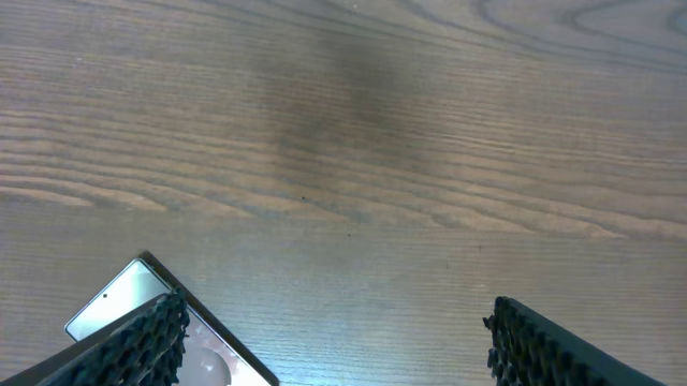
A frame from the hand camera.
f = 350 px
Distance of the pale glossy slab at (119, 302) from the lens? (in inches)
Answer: 10.9
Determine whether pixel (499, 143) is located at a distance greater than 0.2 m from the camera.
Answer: Yep.
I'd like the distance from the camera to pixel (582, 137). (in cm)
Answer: 36.8
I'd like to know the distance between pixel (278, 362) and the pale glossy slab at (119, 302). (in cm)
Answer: 13.7
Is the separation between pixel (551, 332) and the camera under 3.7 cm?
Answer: Nope.
